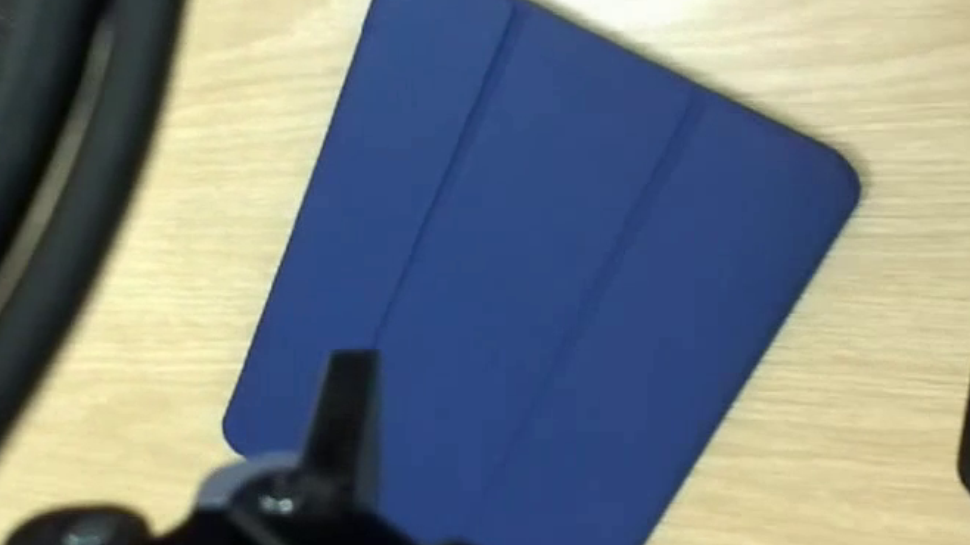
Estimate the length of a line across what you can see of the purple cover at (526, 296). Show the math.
Physical size ≈ 19.8 cm
Opposite edges: (307, 189), (735, 398)
Size in pixels = √((735 − 307)² + (398 − 189)²) = 476 px
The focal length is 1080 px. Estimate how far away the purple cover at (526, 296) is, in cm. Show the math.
Distance from the camera = focal length × physical size / size in pixels = 1080 × 19.8 / 476 = 44.9 cm
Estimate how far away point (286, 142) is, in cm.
46.0
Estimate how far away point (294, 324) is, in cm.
48.8
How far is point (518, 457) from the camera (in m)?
0.478
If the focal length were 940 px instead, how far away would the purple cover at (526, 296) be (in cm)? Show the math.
Distance from the camera = focal length × physical size / size in pixels = 940 × 19.8 / 476 = 39.1 cm
